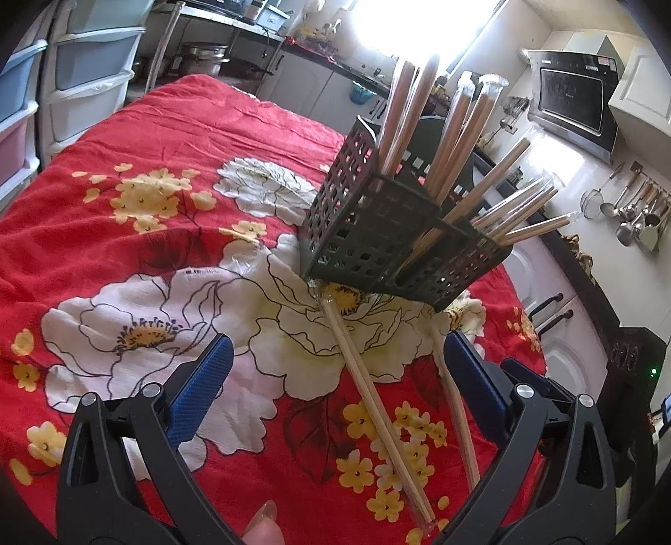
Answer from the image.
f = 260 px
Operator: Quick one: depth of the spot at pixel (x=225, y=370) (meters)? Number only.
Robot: 0.098
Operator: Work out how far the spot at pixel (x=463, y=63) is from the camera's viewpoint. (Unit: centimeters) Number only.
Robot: 156.7
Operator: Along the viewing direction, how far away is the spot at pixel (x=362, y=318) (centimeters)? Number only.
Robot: 20.0
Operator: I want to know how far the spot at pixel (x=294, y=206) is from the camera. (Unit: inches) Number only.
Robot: 10.0
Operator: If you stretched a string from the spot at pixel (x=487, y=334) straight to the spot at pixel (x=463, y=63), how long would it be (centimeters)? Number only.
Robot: 251.5
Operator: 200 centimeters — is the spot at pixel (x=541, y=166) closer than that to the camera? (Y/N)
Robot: Y
